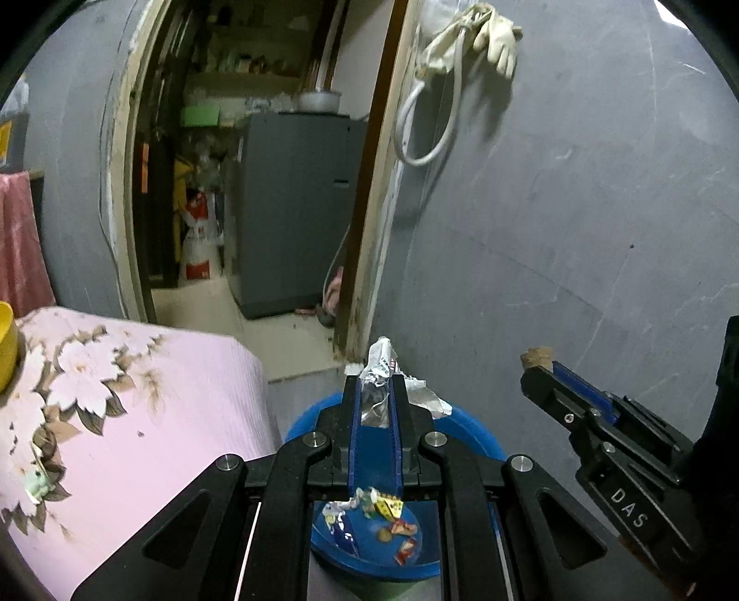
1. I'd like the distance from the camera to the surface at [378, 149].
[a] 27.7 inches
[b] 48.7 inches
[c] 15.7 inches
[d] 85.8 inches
a
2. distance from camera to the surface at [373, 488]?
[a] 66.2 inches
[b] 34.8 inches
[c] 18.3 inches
c
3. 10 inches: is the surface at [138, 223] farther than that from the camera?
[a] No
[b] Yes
b
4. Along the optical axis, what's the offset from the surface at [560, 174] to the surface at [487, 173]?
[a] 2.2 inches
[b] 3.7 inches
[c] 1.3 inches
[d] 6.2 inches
d
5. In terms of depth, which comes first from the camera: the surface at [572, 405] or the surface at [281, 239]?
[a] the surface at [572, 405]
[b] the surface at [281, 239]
a
